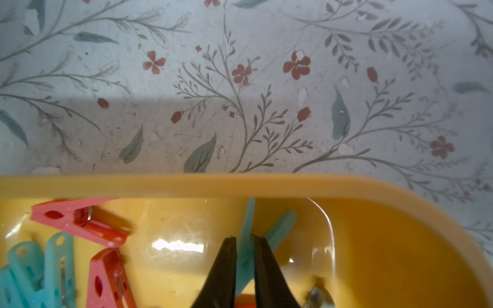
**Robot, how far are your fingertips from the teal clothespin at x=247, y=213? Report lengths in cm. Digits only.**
2.0

